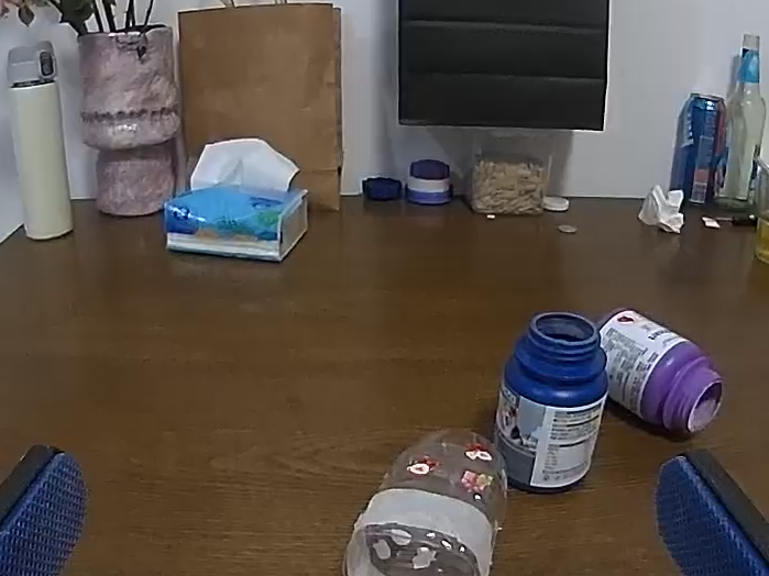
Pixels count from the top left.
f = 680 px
> Camera distance of the upright blue bottle at pixel column 548, row 403 in centimetres?
It's 35.6cm away.
> Give the depth of the counter at pixel column 208, row 392 relative to the camera. (in centimetres)
Its depth is about 47.8cm.
> need width of the upright blue bottle at pixel column 548, row 403
(in centimetres)
Around 6.1cm, I'd say.
> What's the depth to the purple bottle at pixel column 660, row 370 in centimetres?
I'd say 41.3cm.
